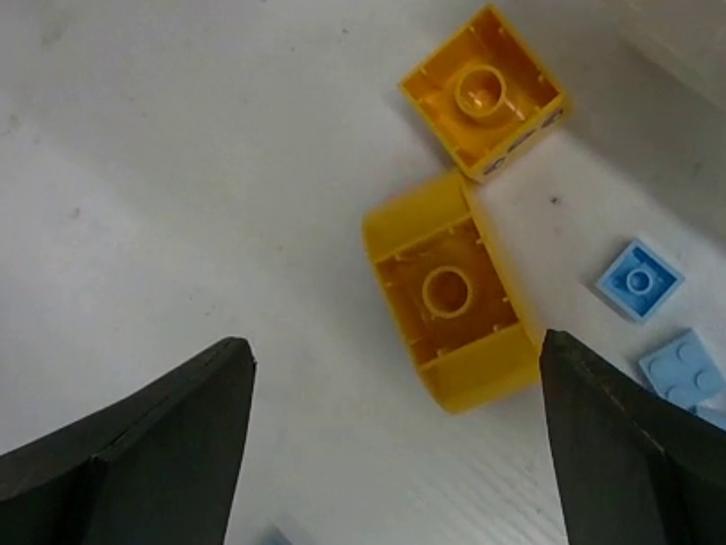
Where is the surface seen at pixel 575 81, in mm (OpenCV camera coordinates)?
(57, -51, 187)

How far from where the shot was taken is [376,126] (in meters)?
0.208

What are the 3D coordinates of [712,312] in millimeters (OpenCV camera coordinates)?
(89, 10, 175)

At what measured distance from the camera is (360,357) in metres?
0.212

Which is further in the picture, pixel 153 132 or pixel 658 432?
pixel 153 132

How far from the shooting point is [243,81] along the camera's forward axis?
0.737ft

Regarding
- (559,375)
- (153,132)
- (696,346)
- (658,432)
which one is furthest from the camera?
(153,132)

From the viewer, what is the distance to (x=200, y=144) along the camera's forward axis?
231 mm

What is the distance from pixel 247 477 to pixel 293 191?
90 millimetres

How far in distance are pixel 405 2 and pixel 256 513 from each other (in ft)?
0.530

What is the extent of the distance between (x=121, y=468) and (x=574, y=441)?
0.236 feet

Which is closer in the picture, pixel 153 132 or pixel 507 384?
pixel 507 384

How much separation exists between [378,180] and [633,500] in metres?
0.138

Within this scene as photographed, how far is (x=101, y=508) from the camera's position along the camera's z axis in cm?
8.4

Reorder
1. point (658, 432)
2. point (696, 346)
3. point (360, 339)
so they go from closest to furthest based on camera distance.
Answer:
point (658, 432) → point (696, 346) → point (360, 339)

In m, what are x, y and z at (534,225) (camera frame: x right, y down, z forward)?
(0.047, -0.013, 0.192)

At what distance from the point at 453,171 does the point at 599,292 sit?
0.050m

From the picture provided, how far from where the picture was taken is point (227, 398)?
0.136 m

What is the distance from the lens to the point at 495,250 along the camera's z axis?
0.569ft

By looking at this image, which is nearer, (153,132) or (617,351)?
(617,351)

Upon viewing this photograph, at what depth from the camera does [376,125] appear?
0.684 feet

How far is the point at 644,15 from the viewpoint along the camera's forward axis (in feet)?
0.451

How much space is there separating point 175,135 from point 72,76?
0.155 ft
